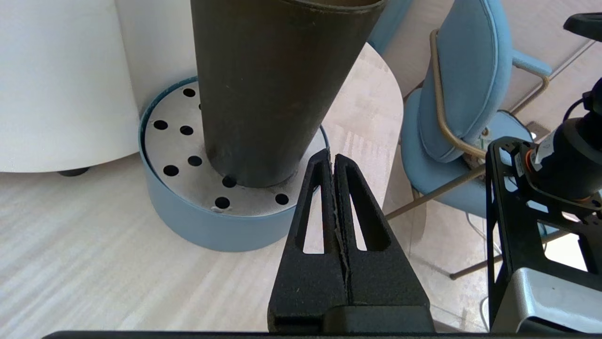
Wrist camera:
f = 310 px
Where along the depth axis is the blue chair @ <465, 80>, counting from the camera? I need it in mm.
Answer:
About 634 millimetres from the camera.
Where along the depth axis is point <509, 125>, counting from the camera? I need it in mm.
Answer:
About 1003 millimetres from the camera.
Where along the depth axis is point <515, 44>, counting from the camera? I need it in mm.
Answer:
About 1038 millimetres from the camera.
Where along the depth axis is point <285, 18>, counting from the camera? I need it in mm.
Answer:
About 90 millimetres from the camera.
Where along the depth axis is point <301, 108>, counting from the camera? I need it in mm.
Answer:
About 126 millimetres from the camera.
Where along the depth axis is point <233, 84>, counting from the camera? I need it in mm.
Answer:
About 117 millimetres from the camera.
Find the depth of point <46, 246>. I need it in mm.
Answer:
Close to 177 millimetres.
